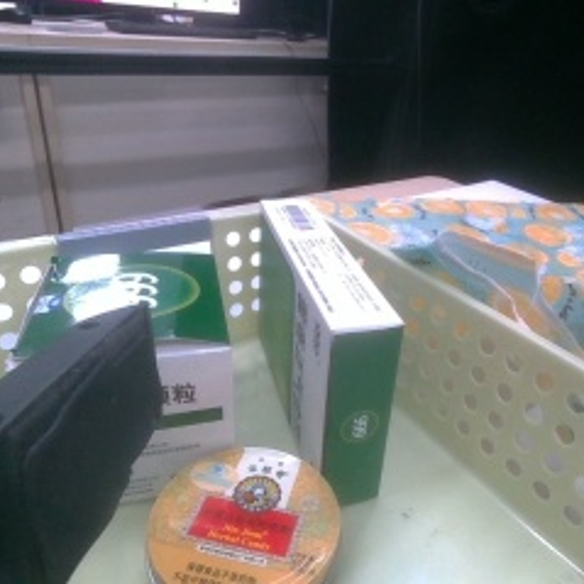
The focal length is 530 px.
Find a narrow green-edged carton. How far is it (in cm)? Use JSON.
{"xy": [328, 321], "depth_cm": 19.2}
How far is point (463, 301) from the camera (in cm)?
23.9
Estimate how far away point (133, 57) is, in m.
1.045
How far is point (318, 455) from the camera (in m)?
0.218
